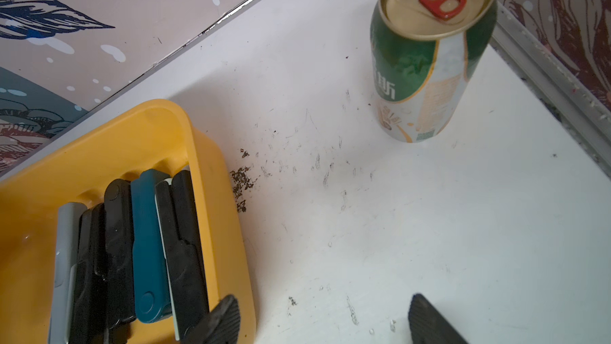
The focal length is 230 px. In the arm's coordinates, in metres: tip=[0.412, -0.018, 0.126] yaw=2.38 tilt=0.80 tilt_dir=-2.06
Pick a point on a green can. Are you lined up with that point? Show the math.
Green can: at (430, 63)
Going straight down, the gripper lands at: (361, 278)
Error right in the image ≈ 0.053 m
Error up in the image ≈ 0.106 m
Image right, in the arm's axes = (cos(yaw), sin(yaw)) = (cos(2.38), sin(2.38)) = (-0.724, 0.690)
Image up, in the arm's axes = (-sin(yaw), cos(yaw)) = (-0.690, -0.724)
Move = error right * image right + error up * image up = 0.053 * (-0.724, 0.690) + 0.106 * (-0.690, -0.724) = (-0.112, -0.040) m
New position = tip + move = (0.412, -0.018) + (-0.112, -0.040) = (0.300, -0.058) m
Distance to move = sqrt((-0.112)^2 + (-0.040)^2) = 0.119 m
Lined up (within 0.02 m)? 0.119 >= 0.02, so no
